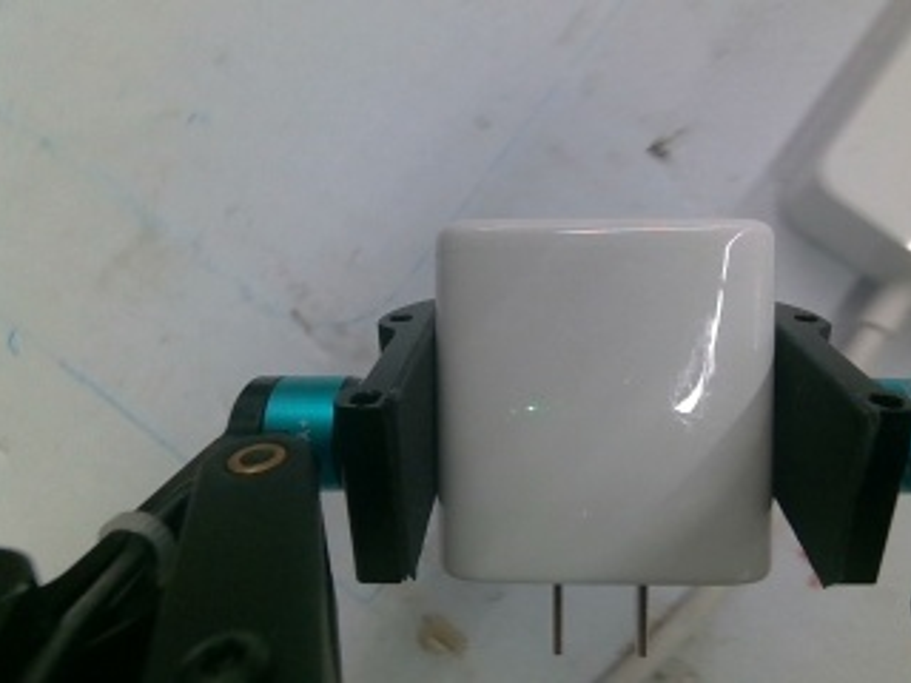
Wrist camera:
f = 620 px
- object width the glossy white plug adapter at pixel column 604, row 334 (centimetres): 5
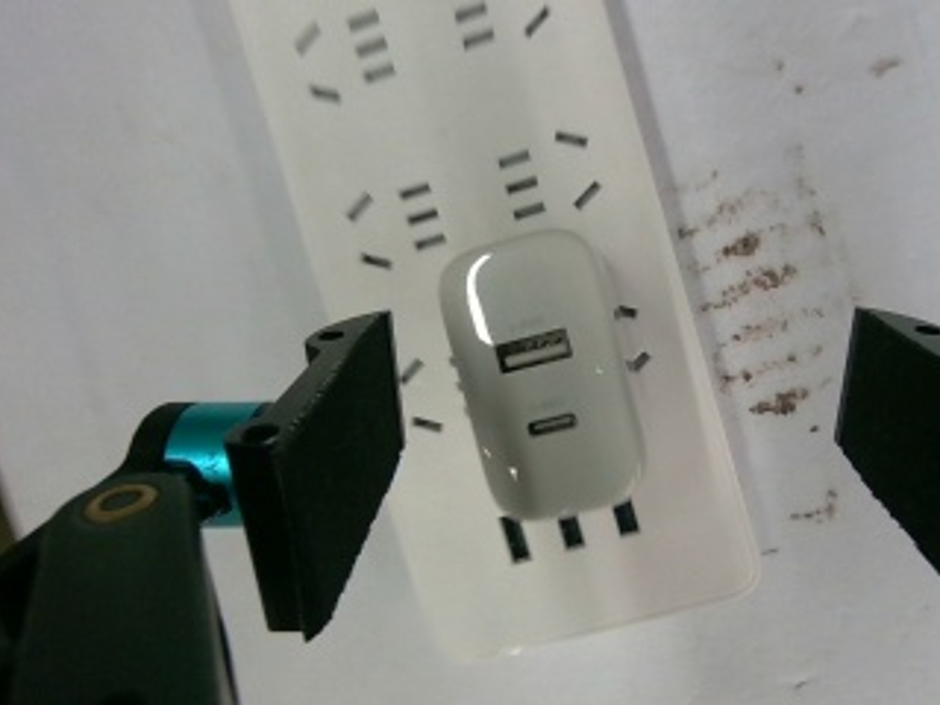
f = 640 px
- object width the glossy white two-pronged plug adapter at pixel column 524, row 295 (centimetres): 4
